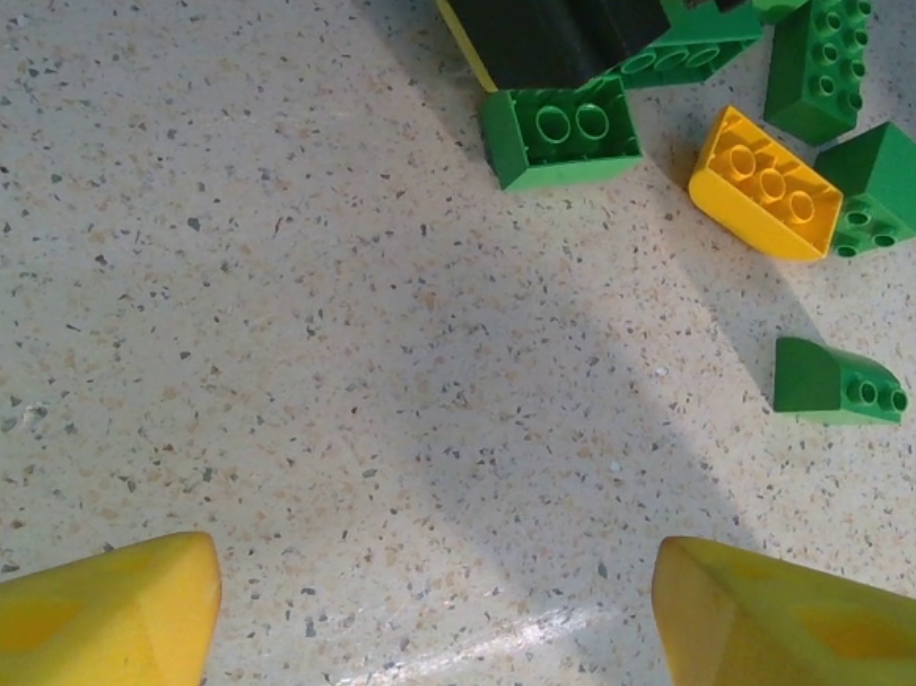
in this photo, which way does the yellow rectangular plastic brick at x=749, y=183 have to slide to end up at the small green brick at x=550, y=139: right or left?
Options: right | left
left
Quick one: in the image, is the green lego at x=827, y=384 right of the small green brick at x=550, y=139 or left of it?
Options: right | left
right
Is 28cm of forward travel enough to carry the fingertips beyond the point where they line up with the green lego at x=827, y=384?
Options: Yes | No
Yes
